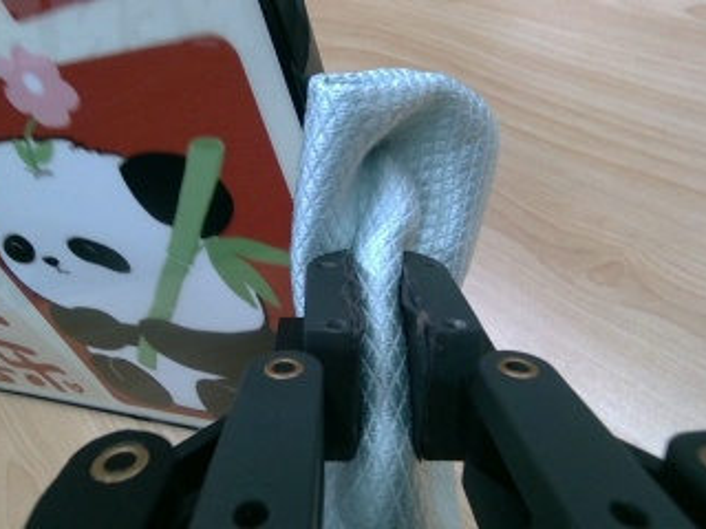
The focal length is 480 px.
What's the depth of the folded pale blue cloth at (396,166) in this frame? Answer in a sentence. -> The folded pale blue cloth at (396,166) is at a depth of 9.9 centimetres.
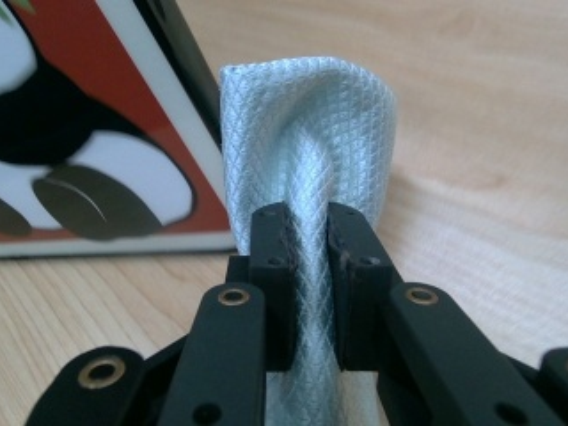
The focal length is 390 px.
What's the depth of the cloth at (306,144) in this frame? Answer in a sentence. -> The cloth at (306,144) is at a depth of 9.7 centimetres.
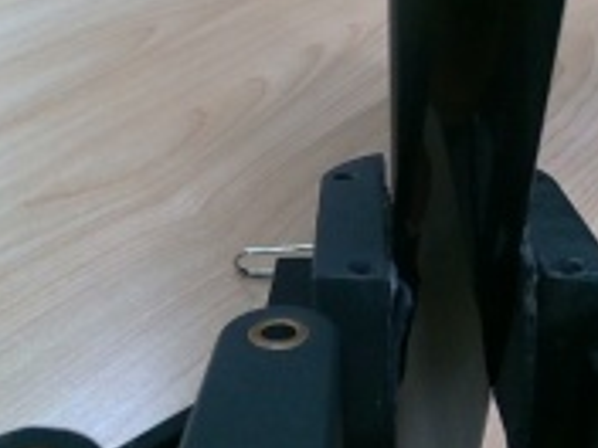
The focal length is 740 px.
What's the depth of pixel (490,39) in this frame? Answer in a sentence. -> Pixel (490,39) is at a depth of 6.8 centimetres.
